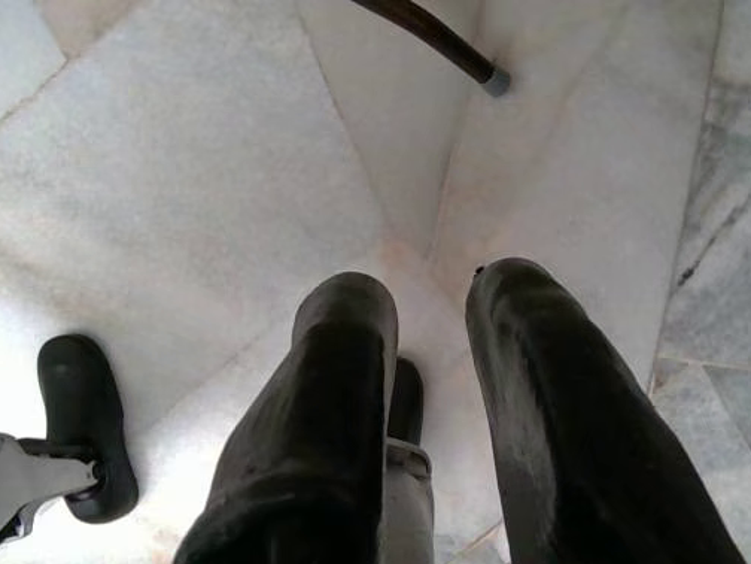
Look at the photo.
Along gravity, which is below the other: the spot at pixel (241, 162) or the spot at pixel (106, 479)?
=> the spot at pixel (241, 162)
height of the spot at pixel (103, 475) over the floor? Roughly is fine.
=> approximately 4 cm
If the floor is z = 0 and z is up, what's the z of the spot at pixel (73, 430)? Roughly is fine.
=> approximately 4 cm
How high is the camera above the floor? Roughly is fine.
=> approximately 64 cm
